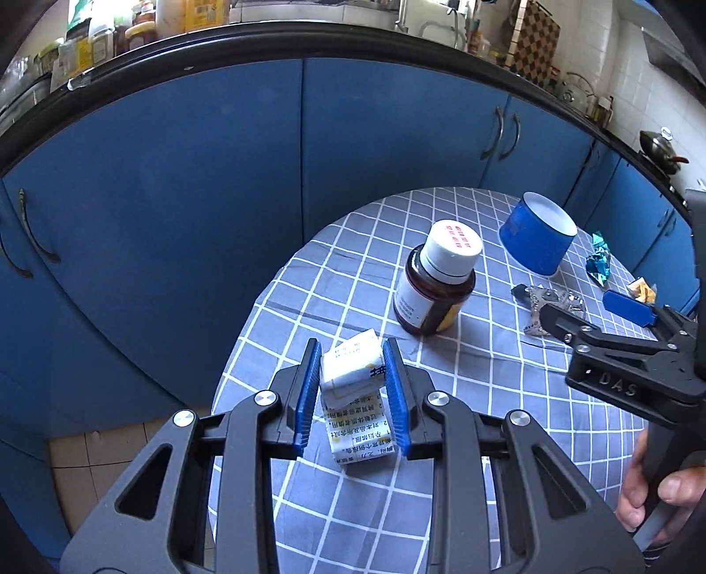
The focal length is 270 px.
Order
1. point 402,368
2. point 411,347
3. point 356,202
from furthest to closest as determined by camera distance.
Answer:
1. point 356,202
2. point 411,347
3. point 402,368

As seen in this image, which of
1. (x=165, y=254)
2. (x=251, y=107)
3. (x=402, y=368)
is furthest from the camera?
(x=165, y=254)

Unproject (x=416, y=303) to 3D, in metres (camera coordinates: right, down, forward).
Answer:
(0.037, 0.011, 0.155)

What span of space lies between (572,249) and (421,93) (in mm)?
288

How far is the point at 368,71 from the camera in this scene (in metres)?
0.240

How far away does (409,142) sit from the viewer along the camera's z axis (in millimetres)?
341

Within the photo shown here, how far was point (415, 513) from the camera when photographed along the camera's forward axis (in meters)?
0.103

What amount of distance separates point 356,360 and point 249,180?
254 millimetres

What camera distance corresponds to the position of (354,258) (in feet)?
0.706

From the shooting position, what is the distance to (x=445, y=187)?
31.2 centimetres

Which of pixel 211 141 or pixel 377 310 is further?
pixel 211 141

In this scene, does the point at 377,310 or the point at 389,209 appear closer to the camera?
the point at 377,310

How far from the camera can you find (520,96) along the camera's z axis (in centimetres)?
34.9

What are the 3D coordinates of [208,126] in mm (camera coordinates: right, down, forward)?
(-141, -155, 209)

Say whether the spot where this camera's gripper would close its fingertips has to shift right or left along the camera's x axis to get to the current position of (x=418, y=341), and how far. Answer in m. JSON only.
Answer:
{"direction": "right", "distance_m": 0.044}

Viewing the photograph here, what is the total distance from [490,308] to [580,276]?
0.172 meters

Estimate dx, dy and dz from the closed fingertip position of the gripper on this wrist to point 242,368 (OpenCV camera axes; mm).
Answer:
(-64, 15, 17)

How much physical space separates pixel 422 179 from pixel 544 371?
342 millimetres

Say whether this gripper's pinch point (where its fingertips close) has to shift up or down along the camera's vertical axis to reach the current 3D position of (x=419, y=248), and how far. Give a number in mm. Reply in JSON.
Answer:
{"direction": "up", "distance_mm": 55}

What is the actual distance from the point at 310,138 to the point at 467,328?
0.256 m

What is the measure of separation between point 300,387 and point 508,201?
36.2 cm

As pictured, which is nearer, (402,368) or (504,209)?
(402,368)

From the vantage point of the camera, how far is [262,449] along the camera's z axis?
0.058 metres

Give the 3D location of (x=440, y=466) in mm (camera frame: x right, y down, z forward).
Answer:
(21, 44, 53)

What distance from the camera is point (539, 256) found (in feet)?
0.722

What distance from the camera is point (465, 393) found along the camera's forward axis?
0.151m

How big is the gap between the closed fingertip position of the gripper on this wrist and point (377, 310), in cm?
6.0
